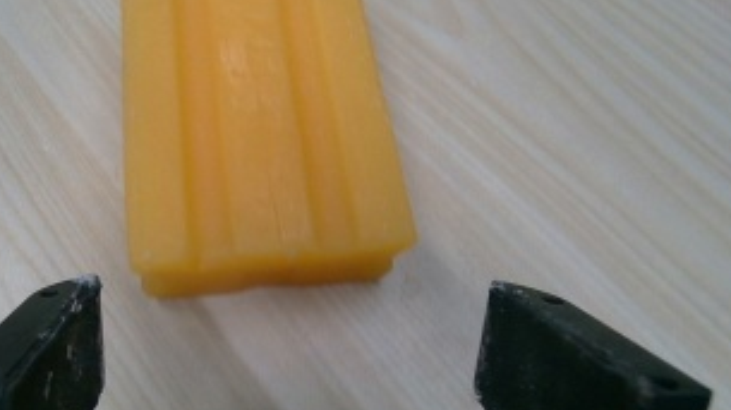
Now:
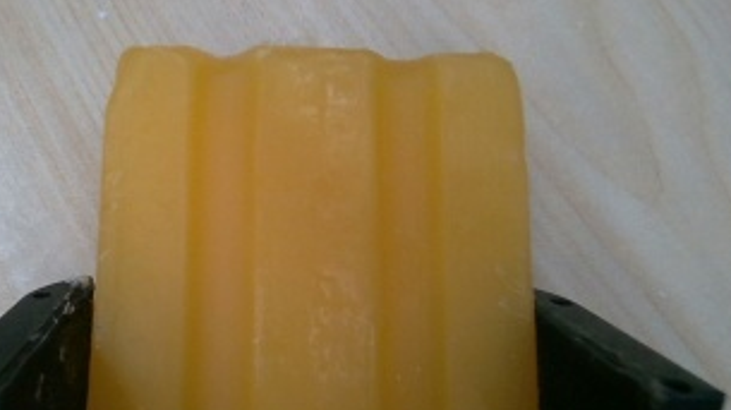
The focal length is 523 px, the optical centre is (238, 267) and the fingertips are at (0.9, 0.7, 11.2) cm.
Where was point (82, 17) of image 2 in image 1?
out of view
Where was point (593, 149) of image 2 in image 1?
[414, 8]
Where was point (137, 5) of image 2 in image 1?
out of view
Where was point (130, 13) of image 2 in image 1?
out of view
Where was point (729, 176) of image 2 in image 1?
[501, 18]
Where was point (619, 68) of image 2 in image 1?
out of view
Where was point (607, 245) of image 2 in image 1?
[434, 59]
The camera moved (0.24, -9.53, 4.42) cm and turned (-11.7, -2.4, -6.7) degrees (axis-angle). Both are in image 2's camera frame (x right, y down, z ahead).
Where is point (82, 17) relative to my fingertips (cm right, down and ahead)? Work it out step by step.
In image 1: out of view, so can't triangulate
Depth ≈ 12.2 cm
Right of the camera = (x - centre x) · depth / focal length = (82 - 238) · 12.2 / 523 = -3.6 cm
Down from the camera = (y - centre y) · depth / focal length = (17 - 267) · 12.2 / 523 = -5.8 cm
From the fingertips = (right, down, depth) - fingertips = (-3.6, -5.8, 12.2) - (0.9, 0.7, 11.2) = (-4.5, -6.5, 1.0) cm
Between the fingers? no
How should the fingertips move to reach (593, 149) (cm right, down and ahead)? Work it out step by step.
In image 1: (414, 8)
Lens distortion: small
Without the rotation = (414, 8) rotated by (11.7, 2.4, 6.7) degrees = (505, -120)
Parallax in y = -120 - 149 = -269 px
Pixels from centre = -120 - 267 = -387 px
Depth = (focal length · move down - pixels from centre · move ahead) / parallax = (523 · (-9.53) - (-387) · 4.42) / (-269) = (-4984.19 - (-1710.54)) / (-269) = -3273.65 / (-269) = 12.2 cm
Right of the camera = (x - centre x) · depth / focal length = (593 - 238) · 12.2 / 523 = 8.3 cm
Down from the camera = (y - centre y) · depth / focal length = (149 - 267) · 12.2 / 523 = -2.8 cm
From the fingertips = (right, down, depth) - fingertips = (8.3, -2.8, 12.2) - (0.9, 0.7, 11.2) = (7.4, -3.5, 1.0) cm
Between the fingers? no
